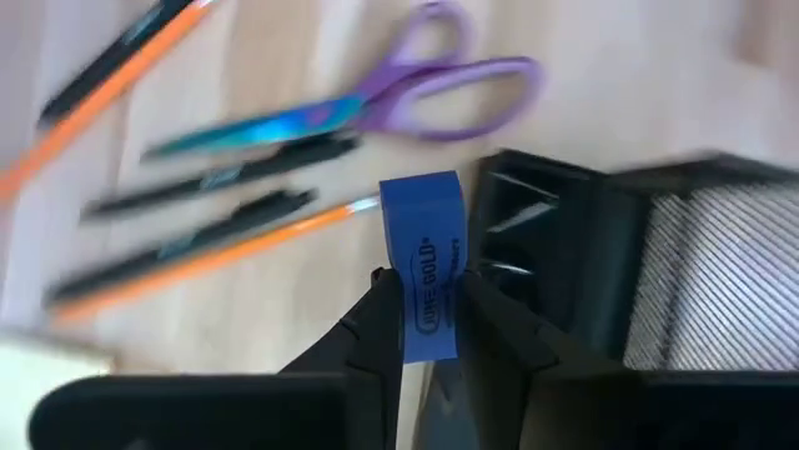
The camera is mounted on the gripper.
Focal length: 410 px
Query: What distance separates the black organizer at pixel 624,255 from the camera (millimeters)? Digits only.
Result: 200
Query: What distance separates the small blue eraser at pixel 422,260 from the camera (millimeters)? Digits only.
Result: 99
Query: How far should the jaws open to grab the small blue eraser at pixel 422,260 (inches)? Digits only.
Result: 0.7
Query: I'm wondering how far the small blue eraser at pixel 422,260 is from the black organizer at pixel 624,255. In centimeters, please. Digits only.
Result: 14.6
